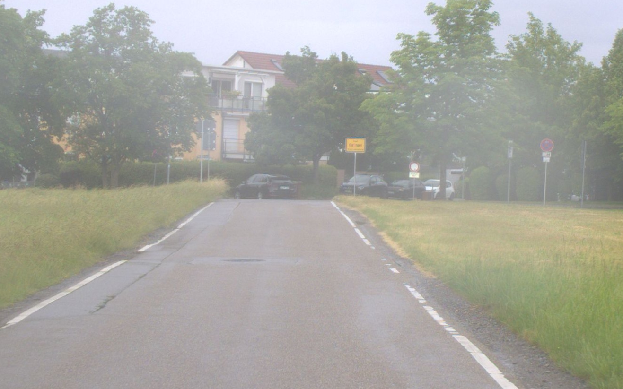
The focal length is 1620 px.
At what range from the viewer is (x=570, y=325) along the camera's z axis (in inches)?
581

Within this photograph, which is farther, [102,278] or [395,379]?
[102,278]

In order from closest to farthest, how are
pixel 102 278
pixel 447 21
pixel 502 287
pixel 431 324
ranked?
pixel 431 324 < pixel 502 287 < pixel 102 278 < pixel 447 21

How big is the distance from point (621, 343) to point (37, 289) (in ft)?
32.2

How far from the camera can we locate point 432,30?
76011 mm

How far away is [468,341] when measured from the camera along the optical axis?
1531cm

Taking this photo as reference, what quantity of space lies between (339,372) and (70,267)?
12274 mm

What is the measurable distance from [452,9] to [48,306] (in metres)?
58.1

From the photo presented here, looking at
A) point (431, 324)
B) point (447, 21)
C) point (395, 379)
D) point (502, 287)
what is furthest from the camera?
point (447, 21)

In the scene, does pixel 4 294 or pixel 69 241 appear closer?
pixel 4 294

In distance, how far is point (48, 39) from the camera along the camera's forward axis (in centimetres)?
7874

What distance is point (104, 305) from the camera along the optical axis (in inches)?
730

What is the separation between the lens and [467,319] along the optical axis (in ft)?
58.7

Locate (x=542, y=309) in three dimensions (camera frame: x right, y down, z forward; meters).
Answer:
(2.35, 1.17, 16.54)

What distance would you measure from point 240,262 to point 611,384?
15.3 meters

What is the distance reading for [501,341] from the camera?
15372 mm

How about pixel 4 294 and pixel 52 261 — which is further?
pixel 52 261

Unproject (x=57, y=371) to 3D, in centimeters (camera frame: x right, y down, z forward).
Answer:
(-195, 135, 1242)

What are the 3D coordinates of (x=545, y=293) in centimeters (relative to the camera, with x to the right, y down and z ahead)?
(264, 112, 1834)

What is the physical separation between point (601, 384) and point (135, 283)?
10.9m

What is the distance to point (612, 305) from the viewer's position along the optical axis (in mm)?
15670

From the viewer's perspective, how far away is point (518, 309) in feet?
57.5

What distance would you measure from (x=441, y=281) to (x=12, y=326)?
27.4 ft
